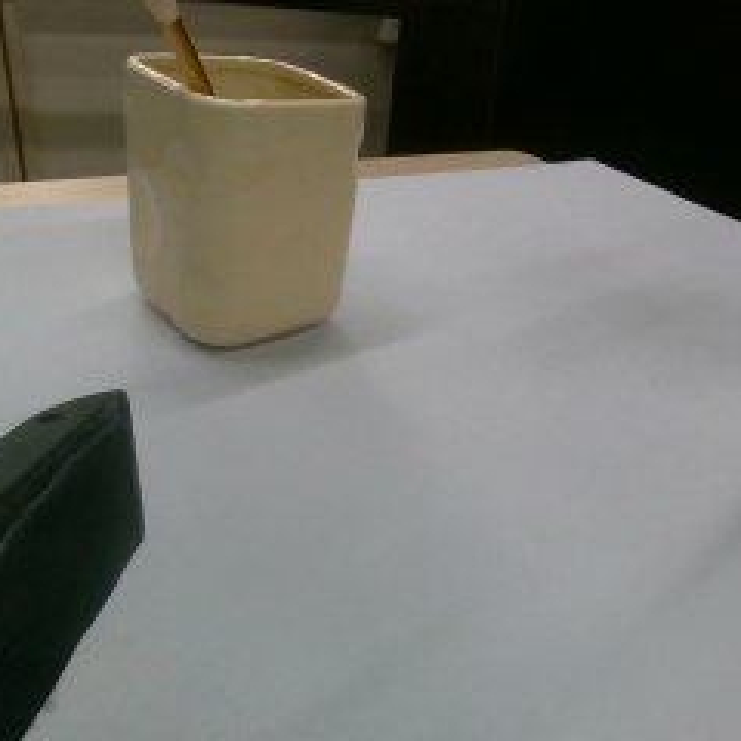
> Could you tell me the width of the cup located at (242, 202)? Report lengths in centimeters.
Probably around 9.9 centimeters.
